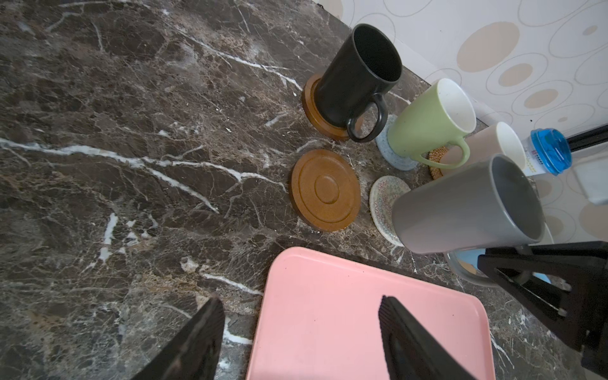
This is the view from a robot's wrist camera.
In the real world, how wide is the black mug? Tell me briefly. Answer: About 97 mm across.
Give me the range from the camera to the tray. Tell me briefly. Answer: It's roughly 264 mm from the lens.
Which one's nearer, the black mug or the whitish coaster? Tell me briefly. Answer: The black mug is closer.
